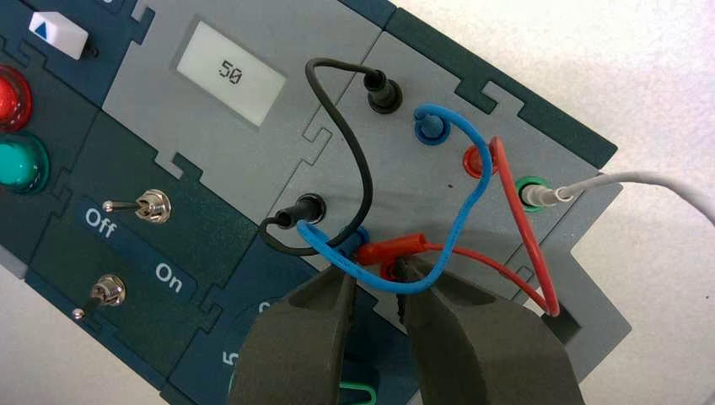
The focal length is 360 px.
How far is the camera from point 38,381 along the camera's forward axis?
1.108 ft

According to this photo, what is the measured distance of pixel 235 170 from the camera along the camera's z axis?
0.556ft

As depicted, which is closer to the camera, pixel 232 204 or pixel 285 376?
pixel 285 376

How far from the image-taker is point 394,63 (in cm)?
14.9

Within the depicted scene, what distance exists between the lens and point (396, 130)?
15.2 centimetres

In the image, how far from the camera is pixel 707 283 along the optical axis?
0.21m

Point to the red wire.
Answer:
(532, 251)

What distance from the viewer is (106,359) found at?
0.32 m

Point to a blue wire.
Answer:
(422, 283)

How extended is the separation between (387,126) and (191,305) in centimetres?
13.3

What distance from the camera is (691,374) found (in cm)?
21.7

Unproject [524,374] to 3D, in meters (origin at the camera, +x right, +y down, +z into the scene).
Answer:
(0.033, 0.034, 0.070)

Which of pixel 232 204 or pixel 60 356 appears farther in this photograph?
pixel 60 356

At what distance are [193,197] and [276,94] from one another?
6.5cm

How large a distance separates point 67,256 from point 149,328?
6.1cm

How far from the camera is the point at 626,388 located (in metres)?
0.22

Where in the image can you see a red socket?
(476, 159)

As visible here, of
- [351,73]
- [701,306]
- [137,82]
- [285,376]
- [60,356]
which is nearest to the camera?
[285,376]

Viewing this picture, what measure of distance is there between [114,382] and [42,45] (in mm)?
285

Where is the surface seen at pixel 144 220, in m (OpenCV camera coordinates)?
(-0.108, 0.010, 0.182)
